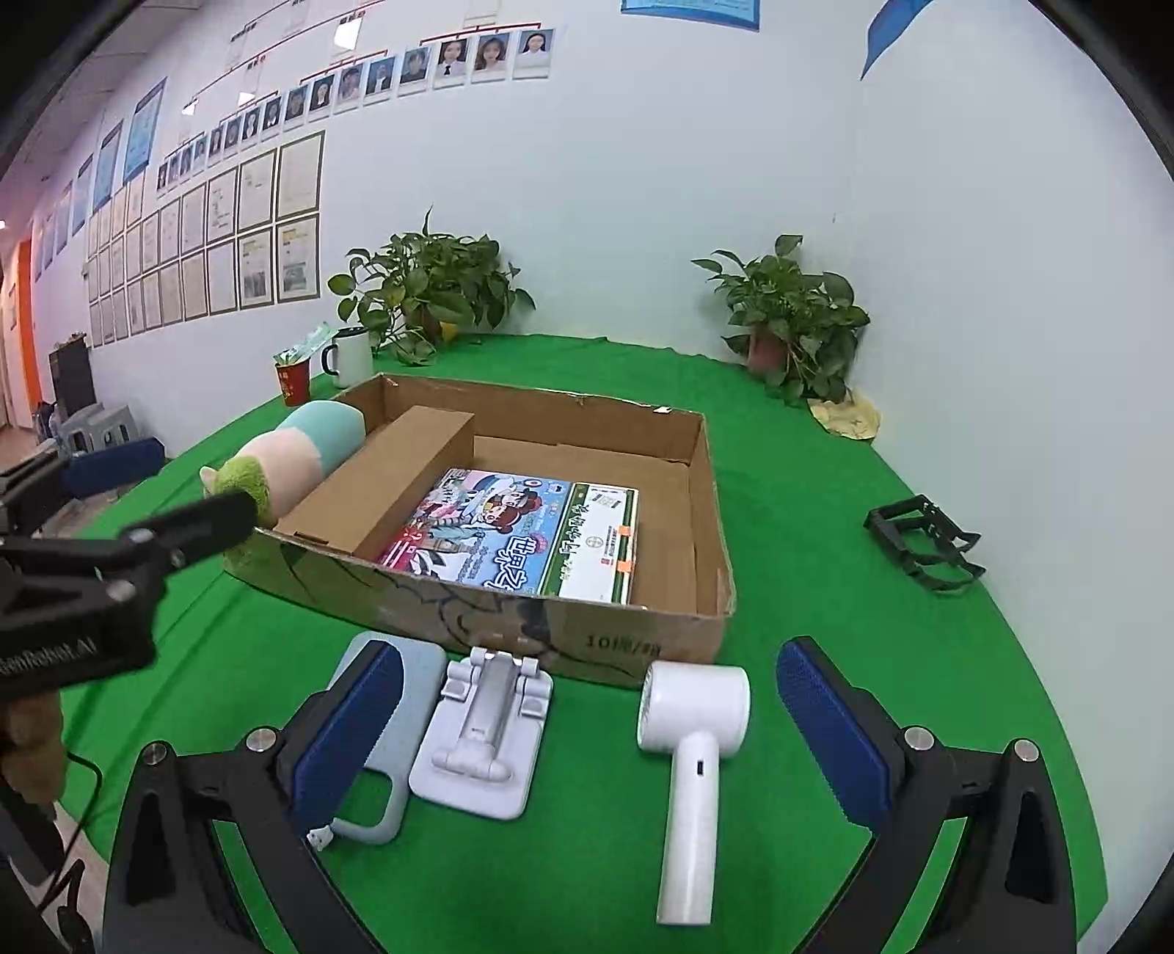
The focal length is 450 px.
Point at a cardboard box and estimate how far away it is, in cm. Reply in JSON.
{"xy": [425, 425], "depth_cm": 47.8}
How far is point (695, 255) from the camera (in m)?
1.140
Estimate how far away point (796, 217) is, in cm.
101.3
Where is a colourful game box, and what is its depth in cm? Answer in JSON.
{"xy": [495, 531], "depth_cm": 37.4}
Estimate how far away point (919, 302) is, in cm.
61.4
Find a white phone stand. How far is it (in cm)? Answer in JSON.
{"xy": [478, 753], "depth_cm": 22.5}
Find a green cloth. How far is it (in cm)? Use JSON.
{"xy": [569, 875], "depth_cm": 18.3}
